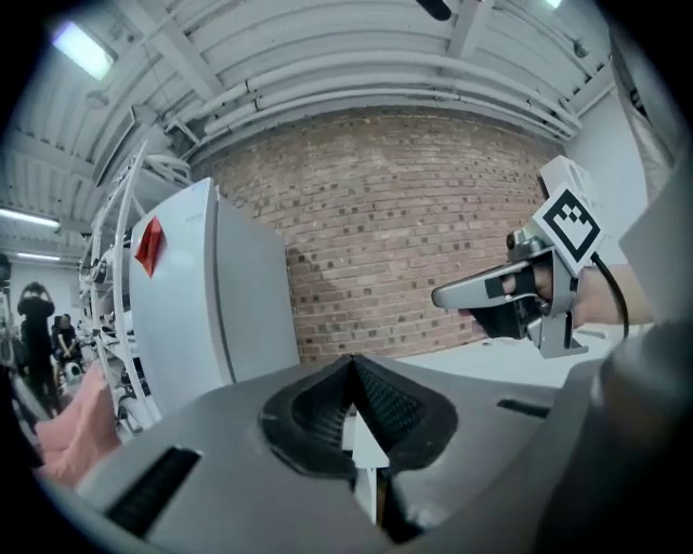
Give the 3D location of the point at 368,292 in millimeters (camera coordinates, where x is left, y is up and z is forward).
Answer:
(-119, -94, 895)

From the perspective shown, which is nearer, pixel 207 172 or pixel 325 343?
pixel 325 343

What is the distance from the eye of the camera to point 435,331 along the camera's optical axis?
0.854 metres

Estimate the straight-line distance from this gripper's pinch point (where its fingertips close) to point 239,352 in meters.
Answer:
0.473

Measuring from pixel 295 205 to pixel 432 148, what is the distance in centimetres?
102.1

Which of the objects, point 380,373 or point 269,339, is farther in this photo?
point 269,339

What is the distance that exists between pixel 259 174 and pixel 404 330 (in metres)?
1.411

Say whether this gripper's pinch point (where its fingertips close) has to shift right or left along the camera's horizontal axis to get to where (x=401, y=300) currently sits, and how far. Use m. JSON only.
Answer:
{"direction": "right", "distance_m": 0.292}

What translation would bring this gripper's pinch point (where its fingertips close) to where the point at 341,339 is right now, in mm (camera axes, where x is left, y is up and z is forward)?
(39, -308, 786)

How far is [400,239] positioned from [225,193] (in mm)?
1301

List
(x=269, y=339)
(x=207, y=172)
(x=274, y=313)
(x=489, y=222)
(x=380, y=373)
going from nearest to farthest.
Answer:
(x=380, y=373) → (x=269, y=339) → (x=274, y=313) → (x=489, y=222) → (x=207, y=172)

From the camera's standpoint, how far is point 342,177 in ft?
3.056

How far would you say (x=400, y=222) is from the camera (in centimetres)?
89.6

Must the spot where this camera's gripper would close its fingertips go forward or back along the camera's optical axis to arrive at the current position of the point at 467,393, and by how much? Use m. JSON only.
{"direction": "back", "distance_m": 0.061}

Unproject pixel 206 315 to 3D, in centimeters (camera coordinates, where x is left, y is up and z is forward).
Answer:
(33.8, -9.5, 31.6)

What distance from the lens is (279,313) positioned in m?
0.717

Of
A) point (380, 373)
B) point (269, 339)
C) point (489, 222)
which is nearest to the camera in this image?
point (380, 373)

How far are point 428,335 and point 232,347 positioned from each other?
0.931m

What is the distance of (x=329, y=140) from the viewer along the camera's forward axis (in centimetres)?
95.1

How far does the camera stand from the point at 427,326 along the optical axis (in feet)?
2.823

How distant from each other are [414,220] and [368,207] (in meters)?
0.277

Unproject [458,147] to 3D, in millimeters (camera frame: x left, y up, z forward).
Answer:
(-817, 943, 878)

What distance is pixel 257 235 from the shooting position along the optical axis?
59.4cm

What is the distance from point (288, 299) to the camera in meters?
0.832

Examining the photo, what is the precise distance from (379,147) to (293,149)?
598mm

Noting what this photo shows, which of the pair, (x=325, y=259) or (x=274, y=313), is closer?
(x=274, y=313)

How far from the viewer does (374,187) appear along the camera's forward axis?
91.5cm
